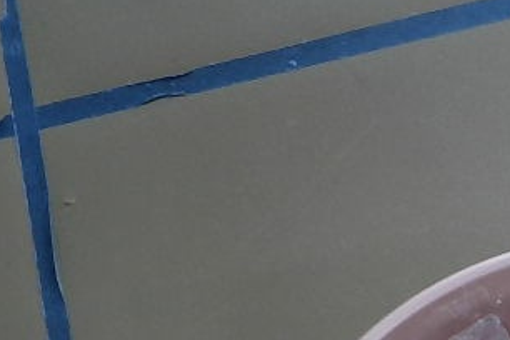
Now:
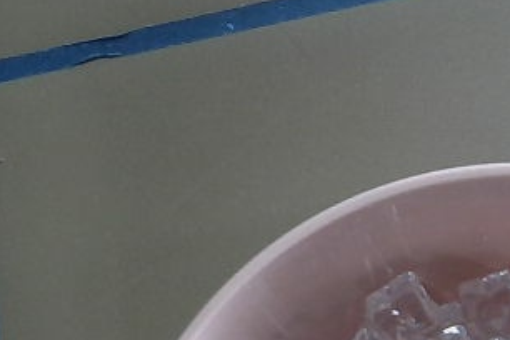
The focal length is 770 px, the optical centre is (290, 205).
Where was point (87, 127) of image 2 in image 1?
[154, 167]
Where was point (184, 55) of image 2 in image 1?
[247, 93]
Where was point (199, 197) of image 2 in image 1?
[269, 234]
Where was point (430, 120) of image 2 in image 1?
[494, 153]
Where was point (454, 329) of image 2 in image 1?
out of view
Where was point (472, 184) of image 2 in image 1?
out of view
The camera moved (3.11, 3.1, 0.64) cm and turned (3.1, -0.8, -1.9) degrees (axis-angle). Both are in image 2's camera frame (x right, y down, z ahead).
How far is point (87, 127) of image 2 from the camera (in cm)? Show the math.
Match in image 1: (154, 167)
Lens distortion: small
Without the rotation = (154, 167) rotated by (-3.1, 0.8, 1.9) degrees = (166, 204)
Disparity in x = 166 − 87 = 79 px
Pixels from centre = 166 − 290 = -124 px
Depth = (focal length × move right − pixels from centre × move ahead) / disparity = (770 × 3.11 − (-124) × 0.64) / 79 = (2394.7 − (-79.36)) / 79 = 2474.06 / 79 = 31.3 cm
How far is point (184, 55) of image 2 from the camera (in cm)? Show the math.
Match in image 1: (247, 93)
Lens distortion: small
Without the rotation = (247, 93) rotated by (-3.1, 0.8, 1.9) degrees = (261, 134)
Disparity in y = 134 − 55 = 79 px
Pixels from centre = 134 − 205 = -71 px
Depth = (focal length × move down − pixels from centre × move ahead) / disparity = (770 × 3.1 − (-71) × 0.64) / 79 = (2387 − (-45.44)) / 79 = 2432.44 / 79 = 30.8 cm
